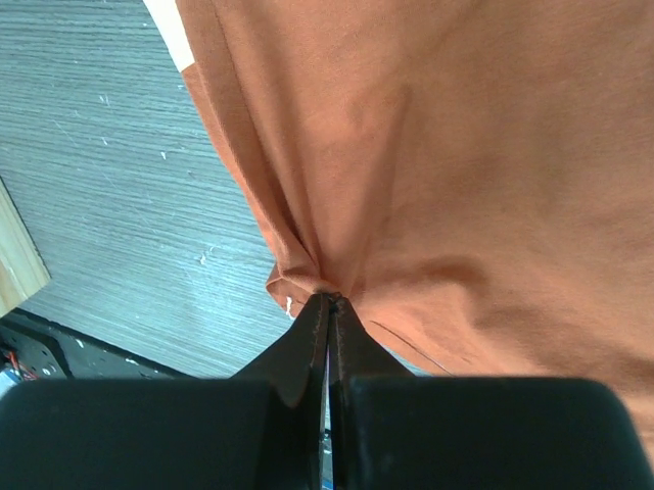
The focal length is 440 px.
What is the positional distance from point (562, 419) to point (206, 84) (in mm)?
141

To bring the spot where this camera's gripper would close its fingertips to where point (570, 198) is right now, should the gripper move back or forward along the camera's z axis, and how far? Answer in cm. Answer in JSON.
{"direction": "back", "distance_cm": 2.6}

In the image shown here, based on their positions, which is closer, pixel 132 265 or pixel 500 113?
pixel 500 113

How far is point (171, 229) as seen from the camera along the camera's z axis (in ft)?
0.735

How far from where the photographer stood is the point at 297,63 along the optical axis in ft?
0.440

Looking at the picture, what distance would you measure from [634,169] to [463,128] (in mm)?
45

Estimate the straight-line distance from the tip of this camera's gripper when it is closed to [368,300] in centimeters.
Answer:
3.4

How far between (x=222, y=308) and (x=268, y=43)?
15.3cm

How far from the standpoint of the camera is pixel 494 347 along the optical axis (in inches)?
6.44

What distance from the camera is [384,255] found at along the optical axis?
6.54 inches

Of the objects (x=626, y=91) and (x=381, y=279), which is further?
(x=381, y=279)

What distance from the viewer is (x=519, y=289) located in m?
0.150

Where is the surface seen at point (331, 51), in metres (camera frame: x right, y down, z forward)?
(0.001, -0.056, 0.127)

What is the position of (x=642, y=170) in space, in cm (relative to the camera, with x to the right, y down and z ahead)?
(8.1, -1.9, 11.1)

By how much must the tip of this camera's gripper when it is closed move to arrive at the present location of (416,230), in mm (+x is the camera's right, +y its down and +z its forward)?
(31, -25, 6)

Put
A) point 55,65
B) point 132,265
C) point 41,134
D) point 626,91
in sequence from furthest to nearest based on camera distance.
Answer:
point 132,265 > point 41,134 > point 55,65 > point 626,91

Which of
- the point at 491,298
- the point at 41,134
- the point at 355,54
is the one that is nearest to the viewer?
the point at 355,54

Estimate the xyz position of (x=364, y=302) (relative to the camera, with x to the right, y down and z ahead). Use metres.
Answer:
(0.015, 0.023, 0.179)

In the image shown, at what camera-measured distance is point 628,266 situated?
0.125 metres

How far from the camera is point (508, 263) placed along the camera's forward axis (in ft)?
0.481

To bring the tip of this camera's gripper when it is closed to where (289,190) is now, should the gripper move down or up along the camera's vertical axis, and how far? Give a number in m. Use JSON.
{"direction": "up", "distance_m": 0.039}

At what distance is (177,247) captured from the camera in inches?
9.09

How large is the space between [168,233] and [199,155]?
0.059m

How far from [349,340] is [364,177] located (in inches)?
2.55

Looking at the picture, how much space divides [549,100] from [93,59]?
17.2 cm

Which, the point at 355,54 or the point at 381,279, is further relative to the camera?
the point at 381,279

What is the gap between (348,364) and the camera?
0.279 feet
